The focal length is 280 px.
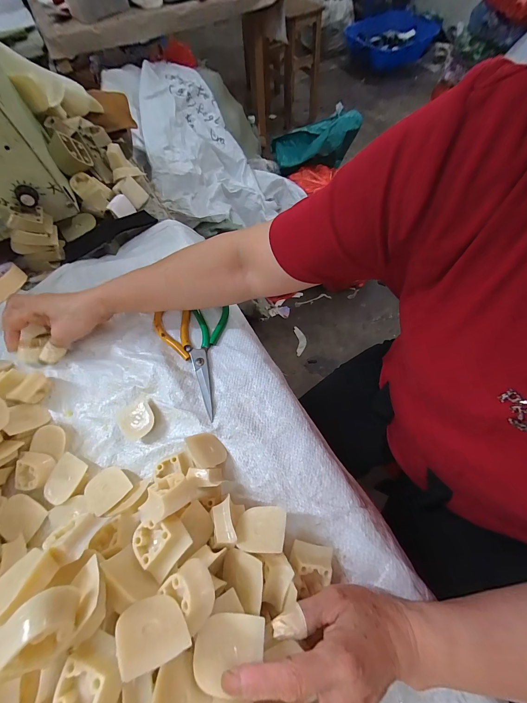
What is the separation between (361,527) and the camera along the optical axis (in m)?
0.28

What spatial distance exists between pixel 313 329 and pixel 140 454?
971 mm

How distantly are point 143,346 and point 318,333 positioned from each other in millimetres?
915

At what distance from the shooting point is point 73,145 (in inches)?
18.29

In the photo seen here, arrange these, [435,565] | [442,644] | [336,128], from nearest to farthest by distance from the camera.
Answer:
1. [442,644]
2. [435,565]
3. [336,128]

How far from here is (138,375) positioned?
0.36m

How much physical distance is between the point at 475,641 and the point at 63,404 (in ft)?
1.48

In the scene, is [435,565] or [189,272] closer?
[189,272]

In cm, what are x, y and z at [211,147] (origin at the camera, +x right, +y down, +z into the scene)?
(-17.7, -69.0, 96.0)

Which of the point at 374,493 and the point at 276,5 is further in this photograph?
the point at 276,5

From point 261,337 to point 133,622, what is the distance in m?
1.06

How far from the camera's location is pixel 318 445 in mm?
320

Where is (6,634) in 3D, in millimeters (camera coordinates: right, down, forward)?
(-142, 157, 157)

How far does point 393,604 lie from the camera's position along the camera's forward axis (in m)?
0.23

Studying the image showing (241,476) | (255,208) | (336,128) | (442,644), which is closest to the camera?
(442,644)

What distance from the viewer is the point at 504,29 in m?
1.68

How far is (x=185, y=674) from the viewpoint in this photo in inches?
7.41

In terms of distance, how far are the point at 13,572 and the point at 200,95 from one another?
1341mm

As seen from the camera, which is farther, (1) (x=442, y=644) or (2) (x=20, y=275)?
(2) (x=20, y=275)

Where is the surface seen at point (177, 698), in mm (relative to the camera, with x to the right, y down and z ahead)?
(-53, 216, 176)

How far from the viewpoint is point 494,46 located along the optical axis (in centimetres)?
174.8

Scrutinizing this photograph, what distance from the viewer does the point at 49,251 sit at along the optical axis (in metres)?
0.44

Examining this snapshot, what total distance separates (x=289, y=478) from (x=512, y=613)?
195 mm
